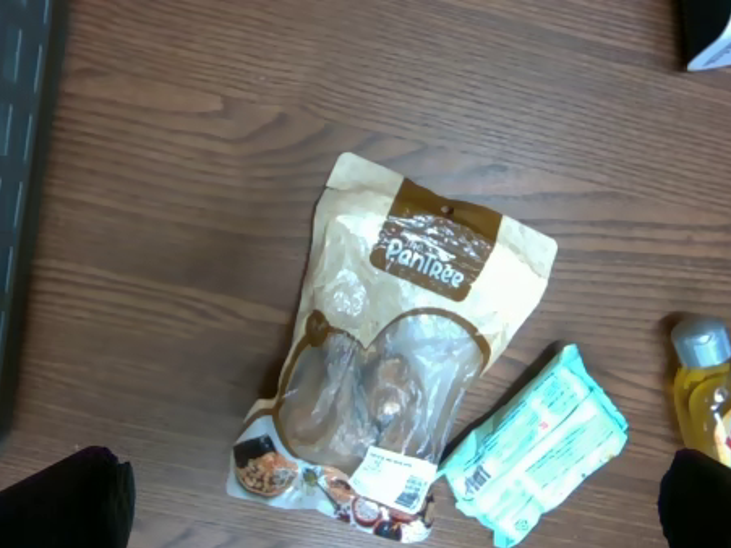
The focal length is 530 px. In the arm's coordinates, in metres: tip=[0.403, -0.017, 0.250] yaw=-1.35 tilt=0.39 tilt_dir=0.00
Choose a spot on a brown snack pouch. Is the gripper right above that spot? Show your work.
Brown snack pouch: at (428, 268)
Where the gripper would land: (342, 318)
Error right in the image ≈ 0.054 m
Error up in the image ≈ 0.031 m
Image right, in the arm's axes = (cos(yaw), sin(yaw)) = (cos(-1.35), sin(-1.35)) = (0.219, -0.976)
Image up, in the arm's axes = (-sin(yaw), cos(yaw)) = (0.976, 0.219)
Move = error right × image right + error up × image up = 0.054 × (0.219, -0.976) + 0.031 × (0.976, 0.219) = (0.042, -0.046) m
Goal = tip + move = (0.403, -0.017) + (0.042, -0.046) = (0.445, -0.063) m
Distance to move = √(0.042² + (-0.046)²) = 0.062 m
Lined up (within 0.02 m)? 0.062 ≥ 0.02, so no
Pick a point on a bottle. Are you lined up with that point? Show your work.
Bottle: at (730, 428)
Where the gripper would land: (342, 318)
Error right in the image ≈ 0.250 m
Error up in the image ≈ -0.069 m
Image right, in the arm's axes = (cos(yaw), sin(yaw)) = (cos(-1.35), sin(-1.35)) = (0.219, -0.976)
Image up, in the arm's axes = (-sin(yaw), cos(yaw)) = (0.976, 0.219)
Move = error right × image right + error up × image up = 0.250 × (0.219, -0.976) + (-0.069) × (0.976, 0.219) = (-0.013, -0.259) m
Goal = tip + move = (0.403, -0.017) + (-0.013, -0.259) = (0.390, -0.276) m
Distance to move = √((-0.013)² + (-0.259)²) = 0.259 m
Lined up (within 0.02 m)? 0.259 ≥ 0.02, so no
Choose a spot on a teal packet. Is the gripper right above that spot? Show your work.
Teal packet: at (525, 459)
Where the gripper would land: (342, 318)
Error right in the image ≈ 0.120 m
Error up in the image ≈ -0.094 m
Image right, in the arm's axes = (cos(yaw), sin(yaw)) = (cos(-1.35), sin(-1.35)) = (0.219, -0.976)
Image up, in the arm's axes = (-sin(yaw), cos(yaw)) = (0.976, 0.219)
Move = error right × image right + error up × image up = 0.120 × (0.219, -0.976) + (-0.094) × (0.976, 0.219) = (-0.065, -0.138) m
Goal = tip + move = (0.403, -0.017) + (-0.065, -0.138) = (0.338, -0.155) m
Distance to move = √((-0.065)² + (-0.138)²) = 0.153 m
Lined up (within 0.02 m)? 0.153 ≥ 0.02, so no
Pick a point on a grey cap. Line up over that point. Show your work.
Grey cap: at (702, 342)
Where the gripper would land: (342, 318)
Error right in the image ≈ 0.236 m
Error up in the image ≈ -0.016 m
Image right, in the arm's axes = (cos(yaw), sin(yaw)) = (cos(-1.35), sin(-1.35)) = (0.219, -0.976)
Image up, in the arm's axes = (-sin(yaw), cos(yaw)) = (0.976, 0.219)
Move = error right × image right + error up × image up = 0.236 × (0.219, -0.976) + (-0.016) × (0.976, 0.219) = (0.036, -0.234) m
Goal = tip + move = (0.403, -0.017) + (0.036, -0.234) = (0.439, -0.251) m
Distance to move = √(0.036² + (-0.234)²) = 0.237 m
Lined up already (within 0.02 m)? 0.237 ≥ 0.02, so no
